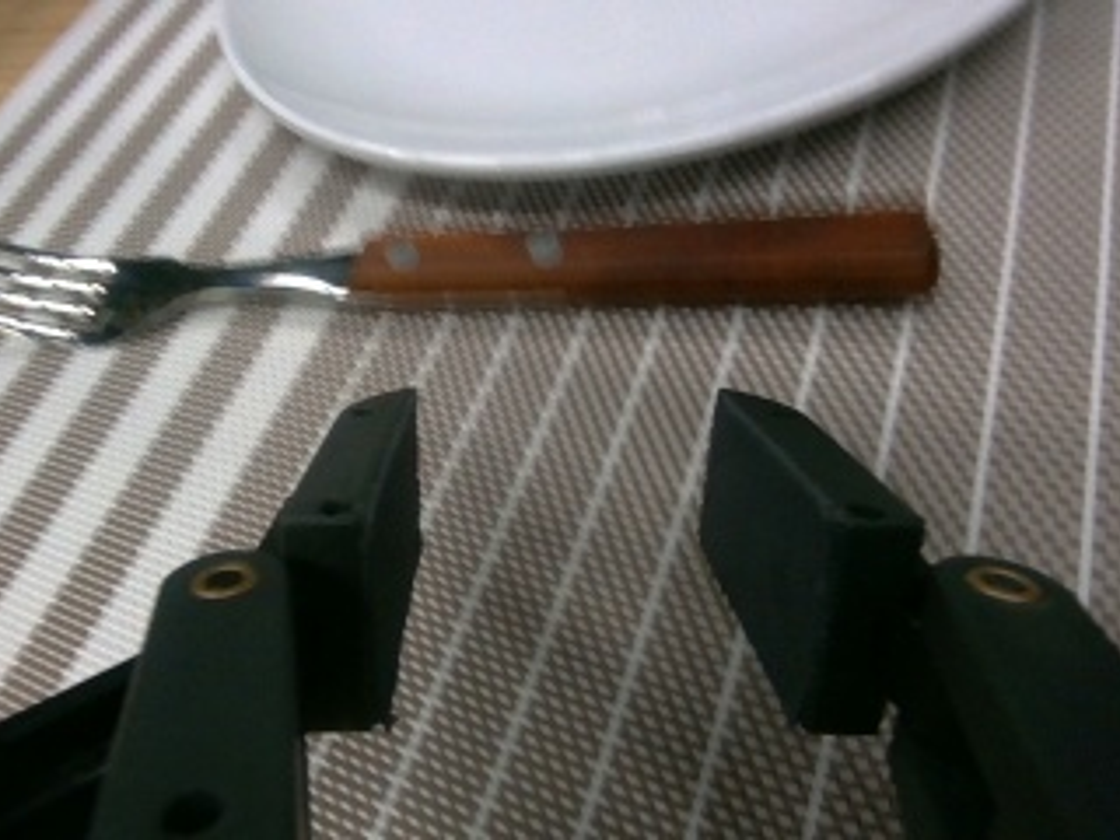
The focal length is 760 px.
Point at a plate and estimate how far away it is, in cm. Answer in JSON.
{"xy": [512, 89], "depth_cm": 16.9}
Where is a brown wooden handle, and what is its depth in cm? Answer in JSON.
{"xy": [838, 257], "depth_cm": 12.1}
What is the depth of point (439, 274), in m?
0.14
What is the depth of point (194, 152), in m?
0.19
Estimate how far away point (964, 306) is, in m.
0.12
